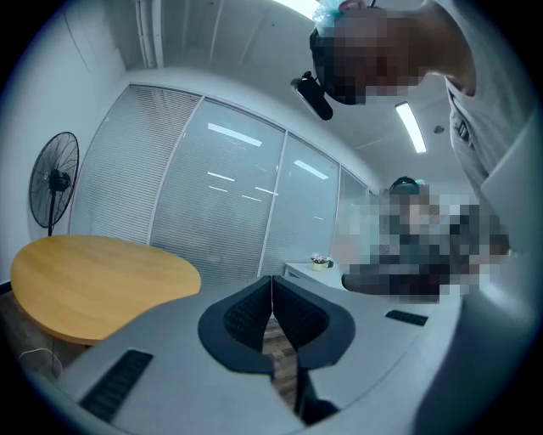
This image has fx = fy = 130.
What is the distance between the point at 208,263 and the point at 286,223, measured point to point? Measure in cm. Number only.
91.6
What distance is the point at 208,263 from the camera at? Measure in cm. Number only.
108.4
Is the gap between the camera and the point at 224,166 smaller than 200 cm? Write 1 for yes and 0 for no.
1
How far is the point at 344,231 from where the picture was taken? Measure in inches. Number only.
75.8
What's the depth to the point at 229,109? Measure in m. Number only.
1.167
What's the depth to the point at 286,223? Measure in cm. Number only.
144.5
